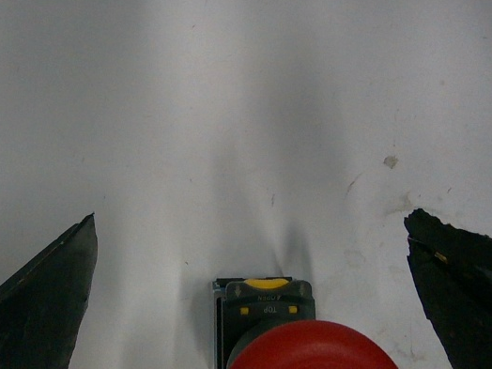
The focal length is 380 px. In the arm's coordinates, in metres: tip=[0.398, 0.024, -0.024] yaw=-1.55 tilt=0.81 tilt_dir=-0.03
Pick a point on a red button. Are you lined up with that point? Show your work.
Red button: at (299, 345)
Where the gripper would land, going straight down: (236, 244)
Offset right in the image ~ 0.009 m
Offset up in the image ~ -0.023 m
Image right, in the arm's axes = (cos(yaw), sin(yaw)) = (cos(-1.55), sin(-1.55)) = (0.021, -1.000)
Image up, in the arm's axes = (-sin(yaw), cos(yaw)) = (1.000, 0.021)
Move = offset right * image right + offset up * image up = 0.009 * (0.021, -1.000) + (-0.023) * (1.000, 0.021) = (-0.023, -0.009) m
Goal = tip + move = (0.398, 0.024) + (-0.023, -0.009) = (0.375, 0.015) m
Length of the move = sqrt((-0.023)**2 + (-0.009)**2) = 0.025 m
Lined up (within 0.02 m)? 0.025 >= 0.02, so no
